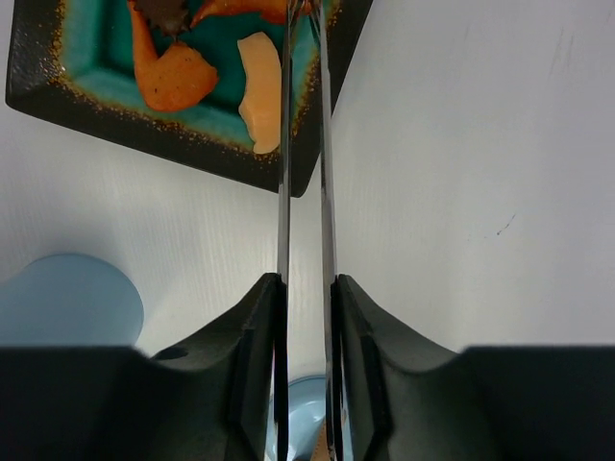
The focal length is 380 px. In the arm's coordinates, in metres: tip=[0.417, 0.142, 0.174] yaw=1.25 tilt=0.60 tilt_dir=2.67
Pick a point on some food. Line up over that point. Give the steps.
Food: at (261, 105)
Spot straight below the gripper: (288, 204)
Gap right in the image ≈ -0.018 m
Gap up in the image ≈ 0.075 m
Image right, in the arm's axes = (cos(yaw), sin(yaw)) = (cos(1.25), sin(1.25)) = (0.315, 0.949)
Image up, in the arm's axes = (-sin(yaw), cos(yaw)) = (-0.949, 0.315)
Move = gap right × image right + gap up × image up = -0.018 × (0.315, 0.949) + 0.075 × (-0.949, 0.315) = (-0.077, 0.007) m
New position = tip + move = (0.417, 0.142) + (-0.077, 0.007) = (0.340, 0.149) m
Length of the move = √((-0.077)² + 0.007²) = 0.077 m
Already lined up (within 0.02 m)? 0.077 ≥ 0.02, so no
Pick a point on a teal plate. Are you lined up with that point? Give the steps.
Teal plate: at (69, 77)
Spot straight below the gripper: (288, 204)
Gap right in the image ≈ -0.144 m
Gap up in the image ≈ 0.093 m
Image right, in the arm's axes = (cos(yaw), sin(yaw)) = (cos(1.25), sin(1.25)) = (0.315, 0.949)
Image up, in the arm's axes = (-sin(yaw), cos(yaw)) = (-0.949, 0.315)
Move = gap right × image right + gap up × image up = -0.144 × (0.315, 0.949) + 0.093 × (-0.949, 0.315) = (-0.134, -0.107) m
New position = tip + move = (0.417, 0.142) + (-0.134, -0.107) = (0.283, 0.035) m
Length of the move = √((-0.134)² + (-0.107)²) = 0.171 m
Lined up (within 0.02 m)? 0.171 ≥ 0.02, so no
